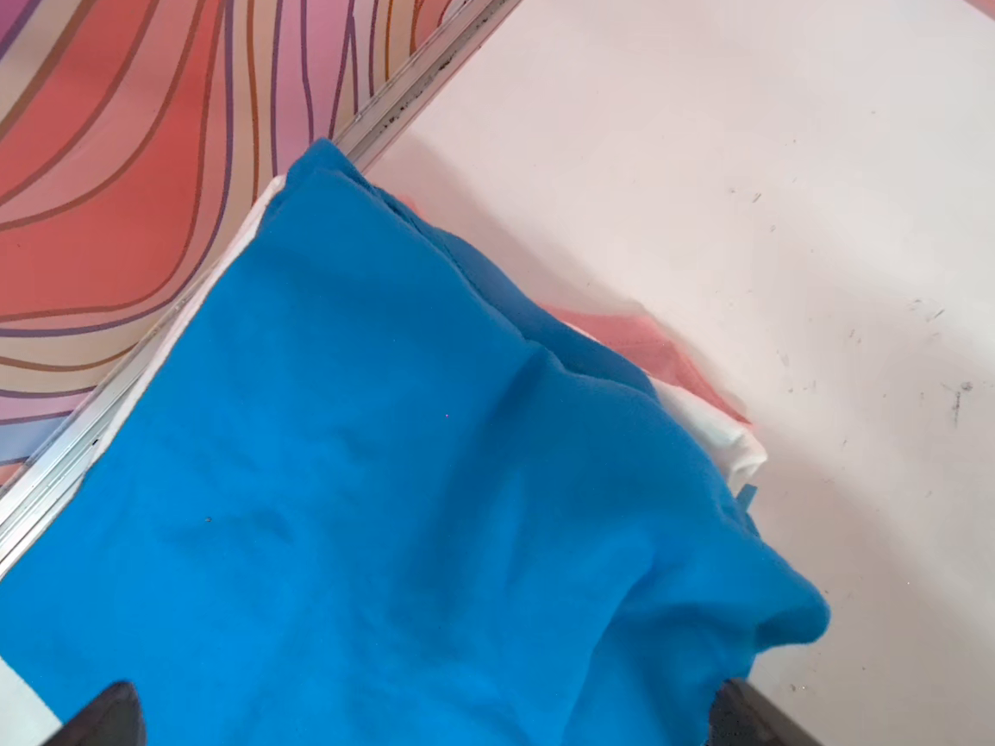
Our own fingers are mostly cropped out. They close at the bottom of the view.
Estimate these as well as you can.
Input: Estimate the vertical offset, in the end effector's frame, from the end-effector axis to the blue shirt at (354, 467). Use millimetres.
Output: down by 30 mm
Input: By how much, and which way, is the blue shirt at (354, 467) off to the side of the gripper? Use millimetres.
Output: left by 23 mm
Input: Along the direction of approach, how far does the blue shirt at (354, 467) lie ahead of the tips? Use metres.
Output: approx. 0.116 m
